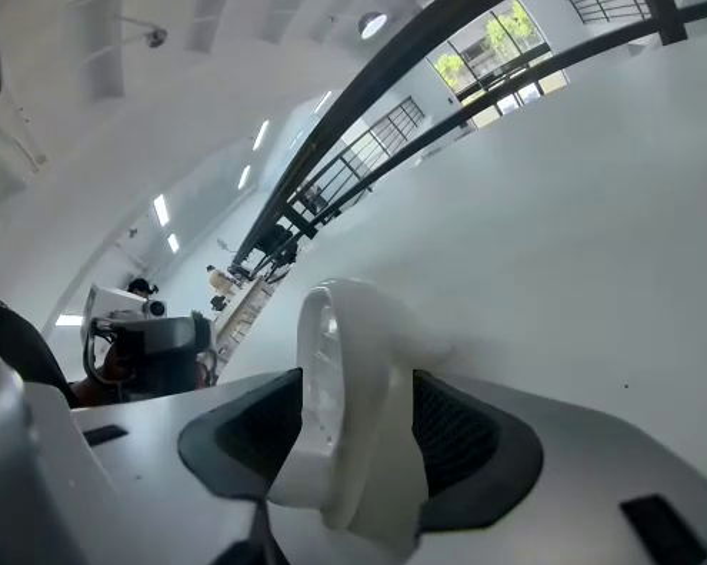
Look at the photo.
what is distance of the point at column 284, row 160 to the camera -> ~5.68 metres.
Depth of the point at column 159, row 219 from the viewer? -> ~3.73 metres.
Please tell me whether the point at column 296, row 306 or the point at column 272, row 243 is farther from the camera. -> The point at column 272, row 243.
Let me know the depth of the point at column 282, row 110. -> ~3.00 metres.
